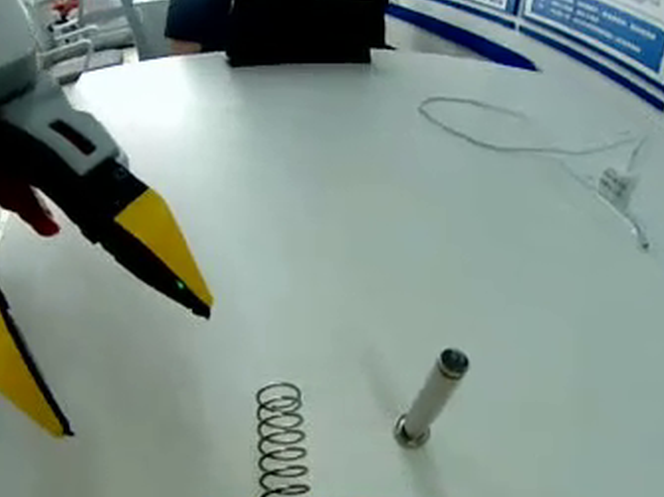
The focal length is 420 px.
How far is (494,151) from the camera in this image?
1.405 feet

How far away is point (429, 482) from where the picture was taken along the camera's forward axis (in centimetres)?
15.6

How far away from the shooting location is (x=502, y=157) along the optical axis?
1.373 ft

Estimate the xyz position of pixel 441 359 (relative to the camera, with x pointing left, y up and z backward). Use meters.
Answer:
(-0.038, -0.037, -0.137)

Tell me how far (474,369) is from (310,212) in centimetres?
15.3

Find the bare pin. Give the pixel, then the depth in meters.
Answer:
[431,397], 0.145 meters

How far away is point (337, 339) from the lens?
21.0cm

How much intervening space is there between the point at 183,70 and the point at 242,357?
52.3cm

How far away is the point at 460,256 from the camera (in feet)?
0.91

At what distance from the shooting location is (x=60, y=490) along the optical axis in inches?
4.98

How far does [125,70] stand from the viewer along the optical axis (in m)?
0.57

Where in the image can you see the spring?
(282,448)

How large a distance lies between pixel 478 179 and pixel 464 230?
0.307ft

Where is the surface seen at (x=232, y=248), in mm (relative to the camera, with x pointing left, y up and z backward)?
(62, 1, -256)

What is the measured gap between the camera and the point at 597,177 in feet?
1.44

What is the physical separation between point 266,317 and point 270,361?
28mm

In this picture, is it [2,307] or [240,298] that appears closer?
[2,307]

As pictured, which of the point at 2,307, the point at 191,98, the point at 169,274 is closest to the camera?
the point at 2,307

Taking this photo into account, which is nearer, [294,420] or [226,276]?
[294,420]

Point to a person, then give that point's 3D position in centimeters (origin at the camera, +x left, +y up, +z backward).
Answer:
[211,0], at (25.4, 57.9, -80.9)
